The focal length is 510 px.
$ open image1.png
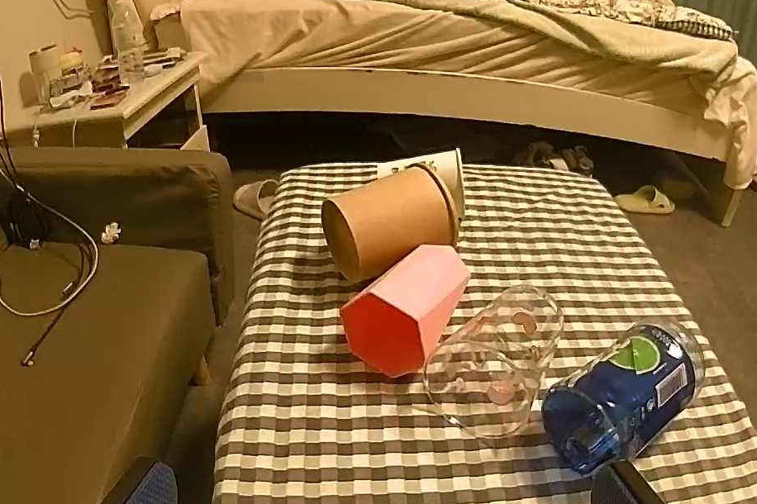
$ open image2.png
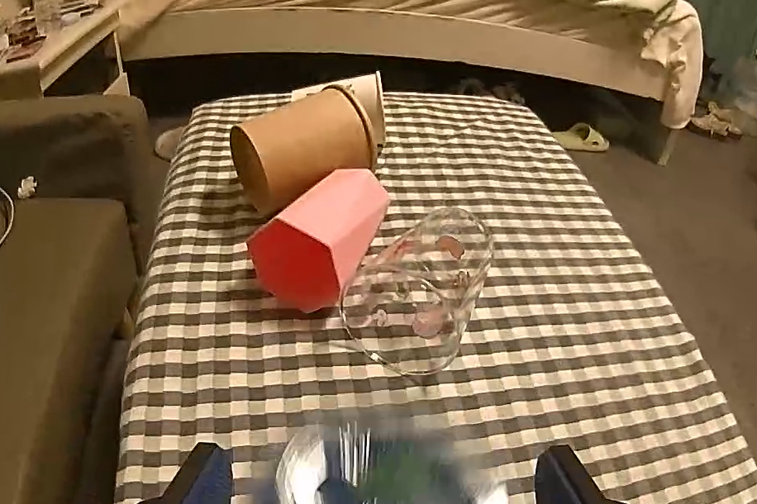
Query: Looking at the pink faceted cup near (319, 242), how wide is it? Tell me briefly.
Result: The pink faceted cup near (319, 242): about 5.7 centimeters.
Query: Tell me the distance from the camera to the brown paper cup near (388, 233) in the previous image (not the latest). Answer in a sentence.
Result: Its depth is about 38.8 centimeters.
